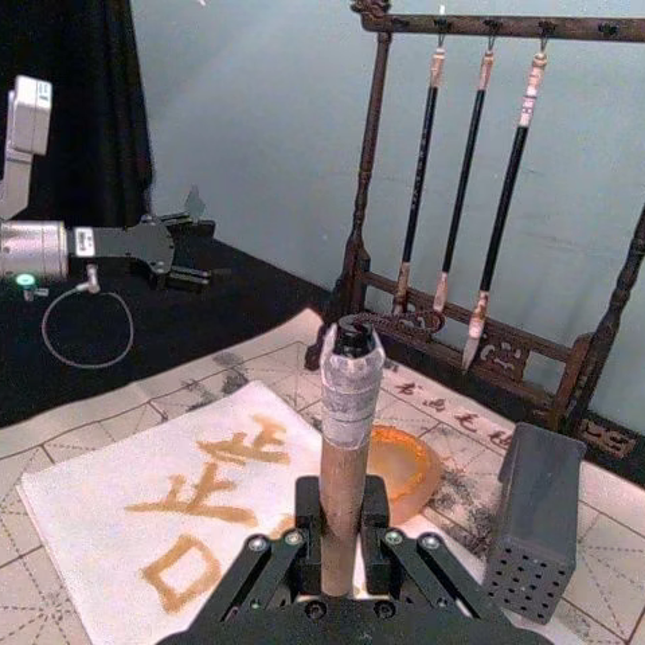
**Question:** Which lies at the greater depth: the grey block or the dark wooden rack at (508, 346)?
**Answer:** dark wooden rack

**Question:** Roughly how long would you say the grey block is (m)? Roughly is fine. Just the number.
**Answer:** 0.13

